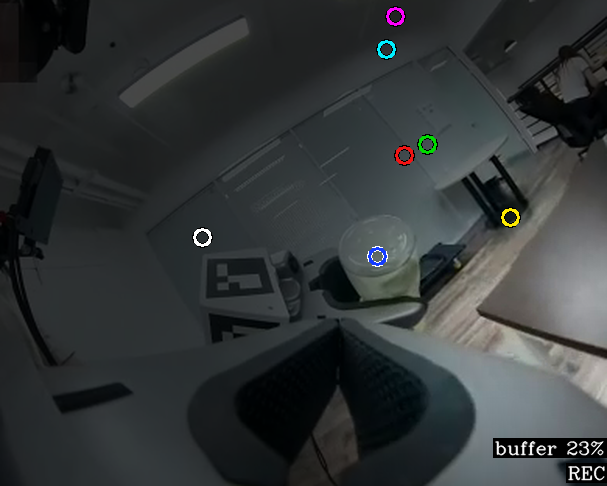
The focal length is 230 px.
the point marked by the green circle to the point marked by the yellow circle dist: 1.4 m
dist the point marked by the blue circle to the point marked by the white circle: 2.9 m
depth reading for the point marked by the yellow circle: 2.0 m
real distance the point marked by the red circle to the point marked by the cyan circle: 1.8 m
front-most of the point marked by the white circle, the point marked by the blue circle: The point marked by the blue circle
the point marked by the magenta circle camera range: 2.5 m
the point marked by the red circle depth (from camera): 2.7 m
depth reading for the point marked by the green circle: 2.7 m
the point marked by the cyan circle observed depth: 2.7 m
